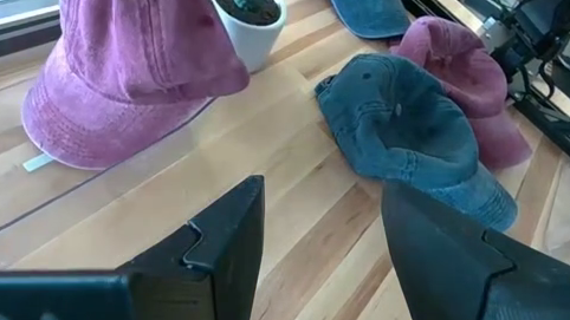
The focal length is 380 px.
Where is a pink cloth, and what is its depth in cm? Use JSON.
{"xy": [440, 45], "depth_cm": 58.3}
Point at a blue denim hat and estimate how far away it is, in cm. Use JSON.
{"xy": [369, 7], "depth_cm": 60.9}
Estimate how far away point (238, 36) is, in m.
0.420
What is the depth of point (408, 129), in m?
0.489
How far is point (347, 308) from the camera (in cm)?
35.8
